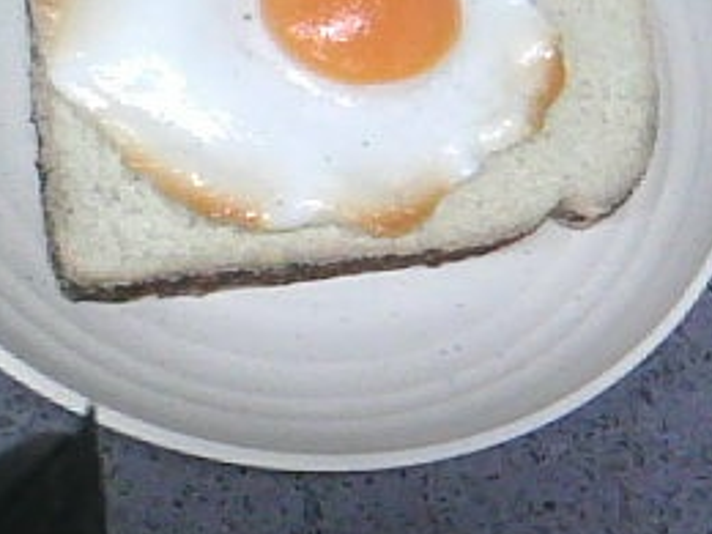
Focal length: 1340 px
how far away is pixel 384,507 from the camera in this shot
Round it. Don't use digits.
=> twenty-seven centimetres
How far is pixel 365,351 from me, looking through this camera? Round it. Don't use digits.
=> twenty-eight centimetres
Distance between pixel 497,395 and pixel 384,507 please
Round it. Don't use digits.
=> three centimetres
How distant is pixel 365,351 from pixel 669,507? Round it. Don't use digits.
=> seven centimetres
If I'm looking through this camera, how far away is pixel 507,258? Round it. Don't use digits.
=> twenty-nine centimetres
